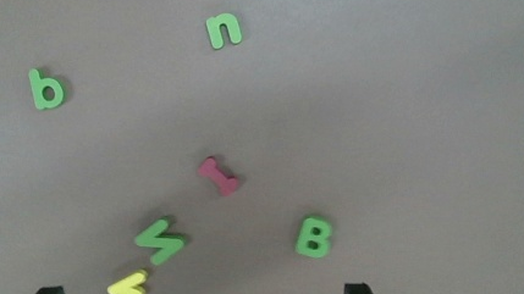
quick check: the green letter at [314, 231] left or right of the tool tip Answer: right
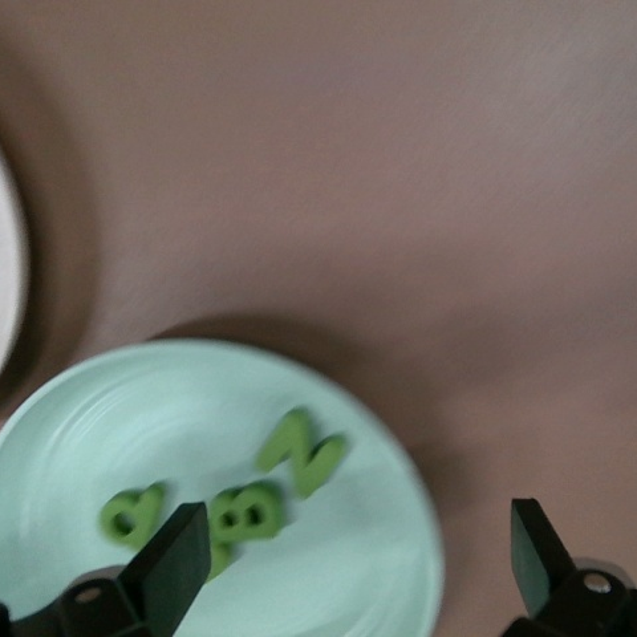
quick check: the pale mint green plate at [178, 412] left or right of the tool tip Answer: left
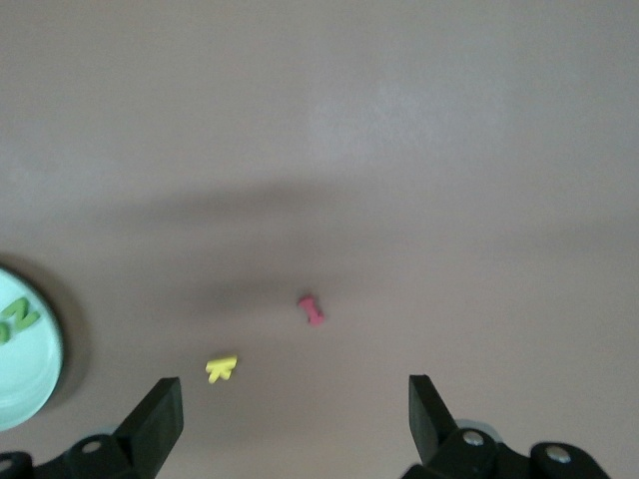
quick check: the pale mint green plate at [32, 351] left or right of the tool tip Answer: left
